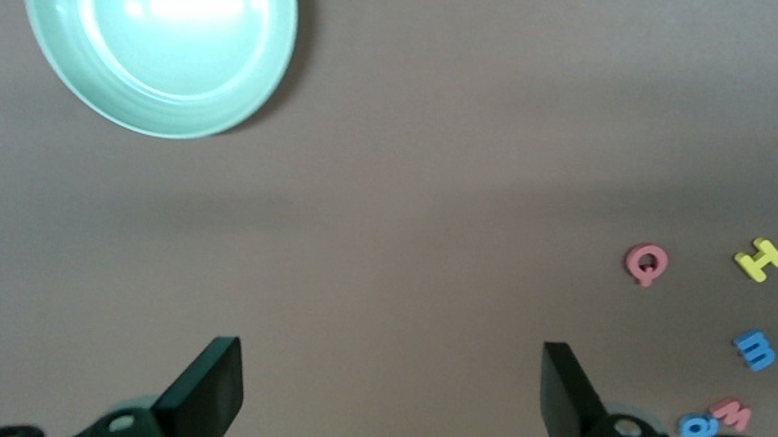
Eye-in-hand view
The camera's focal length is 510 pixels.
**Question:** What horizontal-and-vertical displacement aligns the gripper with the green plate at pixel column 162, row 0 (centimeters)?
**Answer:** Translate 19.2 cm left and 17.5 cm up.

